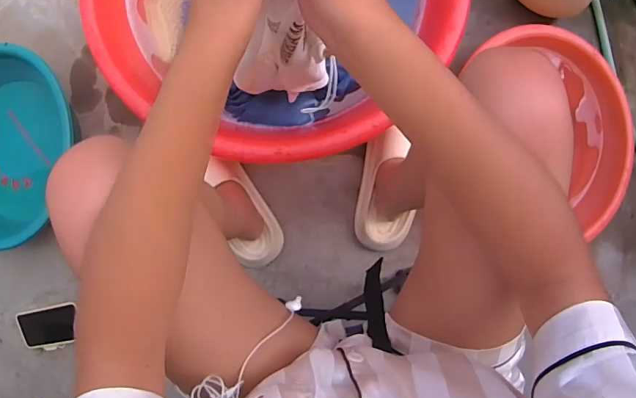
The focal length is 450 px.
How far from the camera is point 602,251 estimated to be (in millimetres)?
765

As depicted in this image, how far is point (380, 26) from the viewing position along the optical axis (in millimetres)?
222

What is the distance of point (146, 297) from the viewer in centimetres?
24.6

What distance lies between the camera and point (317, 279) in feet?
2.497

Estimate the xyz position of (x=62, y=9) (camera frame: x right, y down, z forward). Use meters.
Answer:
(-0.498, -0.357, 0.722)

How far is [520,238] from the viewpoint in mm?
260

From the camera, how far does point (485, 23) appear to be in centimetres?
75.3

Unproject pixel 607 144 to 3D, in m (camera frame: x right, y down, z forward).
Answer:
(0.525, -0.071, 0.689)

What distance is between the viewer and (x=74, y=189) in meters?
0.273

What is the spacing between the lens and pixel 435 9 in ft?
2.000

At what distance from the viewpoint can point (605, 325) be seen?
230 millimetres
